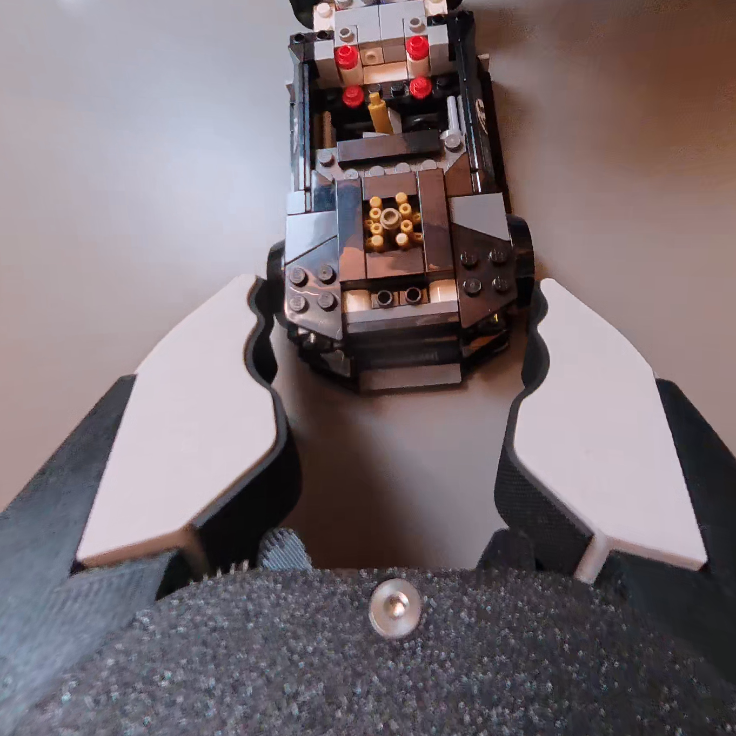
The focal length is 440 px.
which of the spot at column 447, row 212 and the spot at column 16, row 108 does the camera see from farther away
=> That would be the spot at column 16, row 108.
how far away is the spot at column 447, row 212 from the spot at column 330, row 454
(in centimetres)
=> Estimated: 8.2 cm.
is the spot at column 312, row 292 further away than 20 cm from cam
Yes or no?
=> no
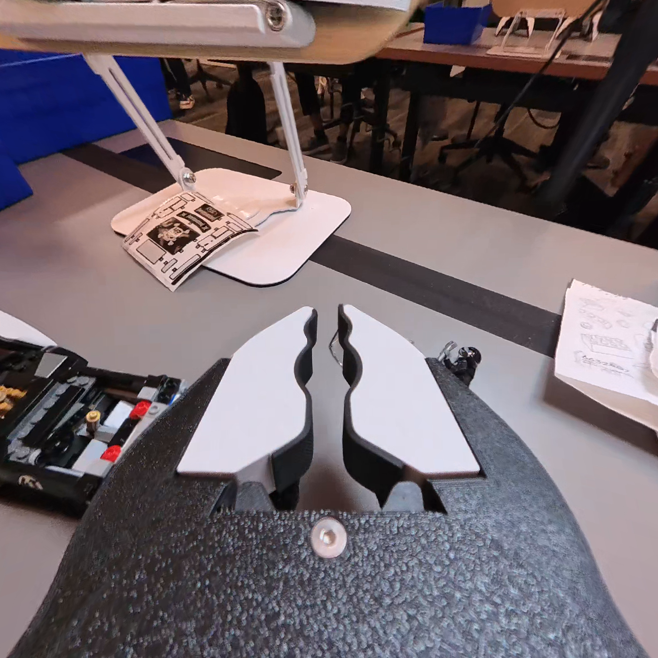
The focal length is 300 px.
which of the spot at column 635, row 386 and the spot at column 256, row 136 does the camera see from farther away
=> That would be the spot at column 256, row 136.
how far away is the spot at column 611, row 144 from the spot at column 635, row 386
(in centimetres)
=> Estimated: 327.9 cm.
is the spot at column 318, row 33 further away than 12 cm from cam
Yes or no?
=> yes
